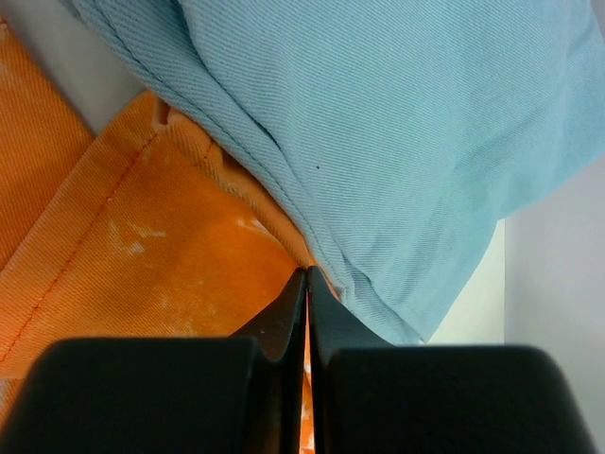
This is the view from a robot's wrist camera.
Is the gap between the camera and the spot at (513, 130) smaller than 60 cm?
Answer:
Yes
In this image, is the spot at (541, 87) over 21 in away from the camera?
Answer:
No
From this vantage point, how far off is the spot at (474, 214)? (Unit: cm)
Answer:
It's about 27.6 cm away.
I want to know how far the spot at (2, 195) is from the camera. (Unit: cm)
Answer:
That's 11.0 cm.
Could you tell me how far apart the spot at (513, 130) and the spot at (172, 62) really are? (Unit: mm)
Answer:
Straight line: 224 mm.
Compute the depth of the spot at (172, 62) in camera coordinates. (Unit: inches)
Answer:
Roughly 4.1 in from the viewpoint.
